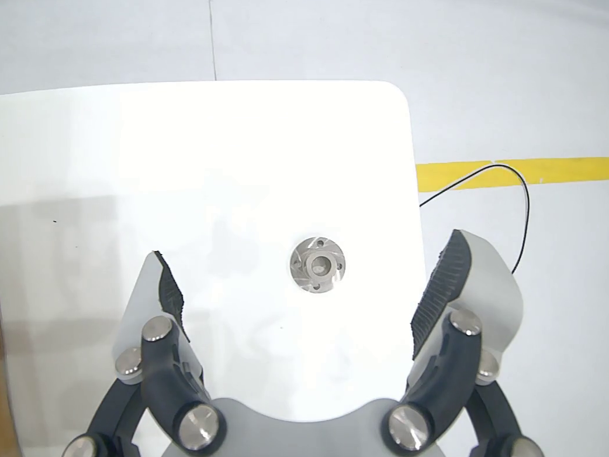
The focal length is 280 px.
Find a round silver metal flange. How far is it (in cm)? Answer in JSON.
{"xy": [316, 261], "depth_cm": 27.8}
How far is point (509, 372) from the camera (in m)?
0.905
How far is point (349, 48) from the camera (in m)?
0.926
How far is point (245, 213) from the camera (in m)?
0.277
